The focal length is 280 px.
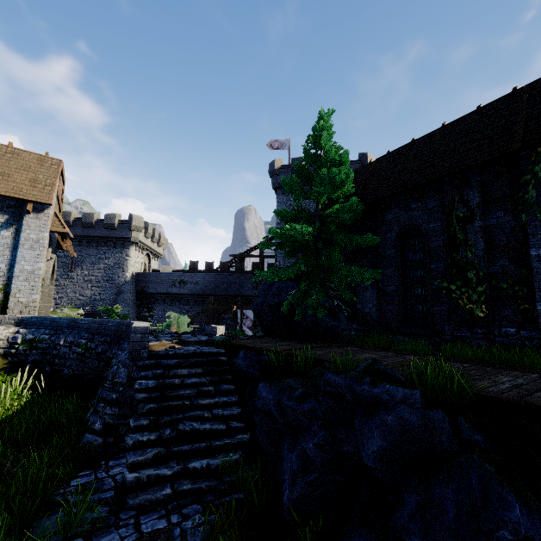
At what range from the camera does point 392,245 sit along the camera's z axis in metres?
11.2

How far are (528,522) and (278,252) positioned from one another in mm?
29276

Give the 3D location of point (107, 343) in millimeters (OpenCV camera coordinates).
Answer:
(-5769, 2577, 9799)

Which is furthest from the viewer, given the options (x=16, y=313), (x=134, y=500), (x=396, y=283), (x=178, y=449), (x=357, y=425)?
(x=16, y=313)

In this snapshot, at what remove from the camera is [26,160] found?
14.3 meters

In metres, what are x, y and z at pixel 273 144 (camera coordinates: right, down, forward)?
(0.41, -15.74, 34.37)

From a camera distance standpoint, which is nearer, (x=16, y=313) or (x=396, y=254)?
(x=396, y=254)

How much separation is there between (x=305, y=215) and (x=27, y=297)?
13.2 meters

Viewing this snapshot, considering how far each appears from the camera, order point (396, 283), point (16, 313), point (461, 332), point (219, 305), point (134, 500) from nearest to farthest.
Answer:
1. point (134, 500)
2. point (461, 332)
3. point (396, 283)
4. point (16, 313)
5. point (219, 305)

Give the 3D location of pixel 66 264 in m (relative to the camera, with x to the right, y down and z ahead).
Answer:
(-24.06, -0.76, 32.77)

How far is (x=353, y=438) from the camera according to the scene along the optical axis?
12.5 ft

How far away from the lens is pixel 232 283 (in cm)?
3328

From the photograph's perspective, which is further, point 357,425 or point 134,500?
point 134,500

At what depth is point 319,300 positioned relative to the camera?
1056cm

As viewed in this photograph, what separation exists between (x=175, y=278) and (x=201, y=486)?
31370 millimetres

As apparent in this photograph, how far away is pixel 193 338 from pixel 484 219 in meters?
10.7

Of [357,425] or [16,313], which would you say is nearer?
[357,425]

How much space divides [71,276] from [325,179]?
112 feet

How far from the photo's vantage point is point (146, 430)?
5.45 metres

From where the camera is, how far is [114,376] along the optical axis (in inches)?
256

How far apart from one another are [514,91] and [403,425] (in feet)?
41.2

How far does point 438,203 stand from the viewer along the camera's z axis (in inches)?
394

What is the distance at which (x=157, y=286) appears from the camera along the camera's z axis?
34.2 metres
